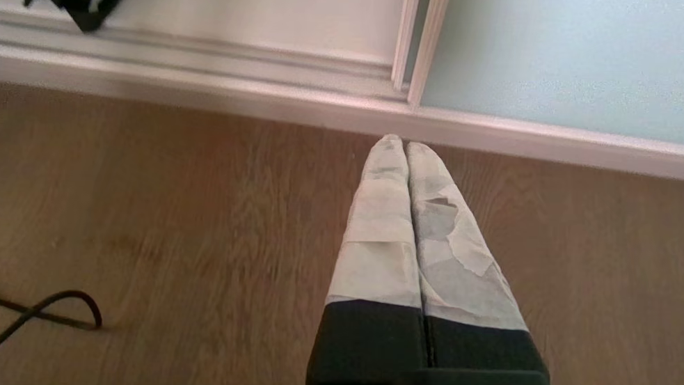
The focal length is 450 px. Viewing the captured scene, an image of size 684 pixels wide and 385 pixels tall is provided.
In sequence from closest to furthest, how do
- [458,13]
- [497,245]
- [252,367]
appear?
[458,13], [252,367], [497,245]

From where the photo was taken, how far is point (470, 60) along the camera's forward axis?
598mm

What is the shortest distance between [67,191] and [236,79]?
0.330 metres

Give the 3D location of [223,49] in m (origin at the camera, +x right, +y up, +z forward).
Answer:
(-0.204, 0.245, 0.767)

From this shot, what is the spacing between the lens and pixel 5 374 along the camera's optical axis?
0.642m

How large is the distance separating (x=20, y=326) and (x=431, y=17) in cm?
71.6

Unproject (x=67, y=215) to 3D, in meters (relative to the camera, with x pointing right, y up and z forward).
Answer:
(-0.437, -0.036, 0.728)

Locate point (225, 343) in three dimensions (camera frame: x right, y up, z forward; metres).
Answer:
(-0.168, -0.219, 0.662)

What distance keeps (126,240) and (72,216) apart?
101mm

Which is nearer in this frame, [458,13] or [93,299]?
[458,13]

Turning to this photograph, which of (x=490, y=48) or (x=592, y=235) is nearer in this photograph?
(x=490, y=48)

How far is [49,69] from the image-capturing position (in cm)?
77.5

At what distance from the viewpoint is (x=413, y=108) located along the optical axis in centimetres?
72.5

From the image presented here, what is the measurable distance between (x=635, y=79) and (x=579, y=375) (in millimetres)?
438

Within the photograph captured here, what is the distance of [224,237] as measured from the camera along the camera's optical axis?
722mm

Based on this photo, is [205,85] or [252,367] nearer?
[252,367]

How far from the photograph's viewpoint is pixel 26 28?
77.7cm

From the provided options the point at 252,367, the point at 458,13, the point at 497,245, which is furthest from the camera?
the point at 497,245

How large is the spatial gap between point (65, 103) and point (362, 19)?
1.800ft

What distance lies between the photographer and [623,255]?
2.395ft

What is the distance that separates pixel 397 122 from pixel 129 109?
1.559 ft

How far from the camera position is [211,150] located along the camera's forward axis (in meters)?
0.775

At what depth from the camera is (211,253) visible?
711mm
